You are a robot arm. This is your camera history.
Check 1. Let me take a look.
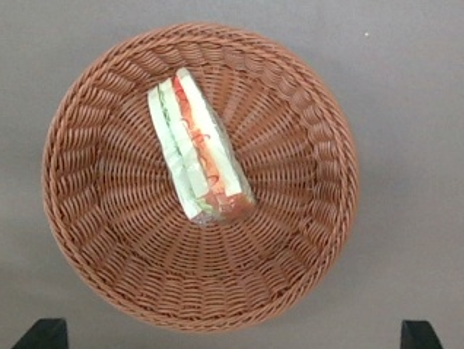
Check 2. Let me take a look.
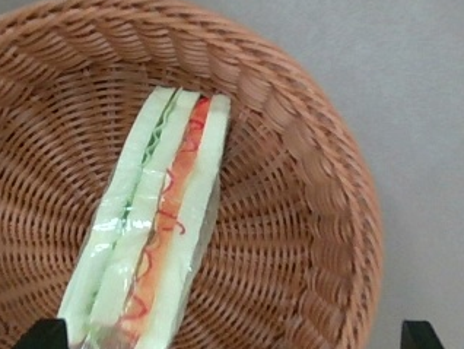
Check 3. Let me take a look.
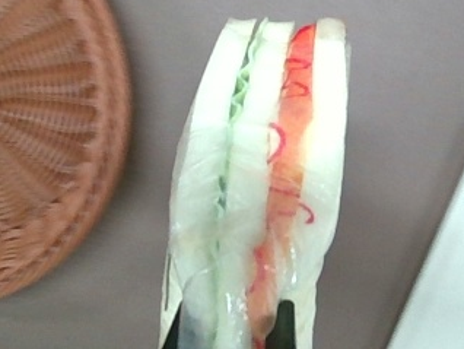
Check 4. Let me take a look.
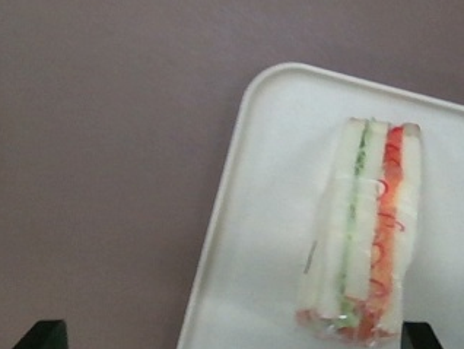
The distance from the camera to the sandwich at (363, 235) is 0.301 meters.
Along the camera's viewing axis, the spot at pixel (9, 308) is 0.418 meters out.
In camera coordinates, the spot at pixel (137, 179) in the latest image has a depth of 0.398 meters.
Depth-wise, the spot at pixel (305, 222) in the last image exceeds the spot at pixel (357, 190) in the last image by 0.056 meters.
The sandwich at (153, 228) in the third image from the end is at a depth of 0.272 meters.
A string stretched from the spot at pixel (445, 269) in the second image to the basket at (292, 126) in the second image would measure 0.147 meters.
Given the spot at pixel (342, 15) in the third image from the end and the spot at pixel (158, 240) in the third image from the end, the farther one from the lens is the spot at pixel (342, 15) in the third image from the end.
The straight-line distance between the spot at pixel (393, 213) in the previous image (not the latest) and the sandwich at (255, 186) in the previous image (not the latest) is 0.288 meters.
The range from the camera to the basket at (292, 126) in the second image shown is 0.322 meters.
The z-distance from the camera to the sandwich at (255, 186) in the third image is 0.164 meters.
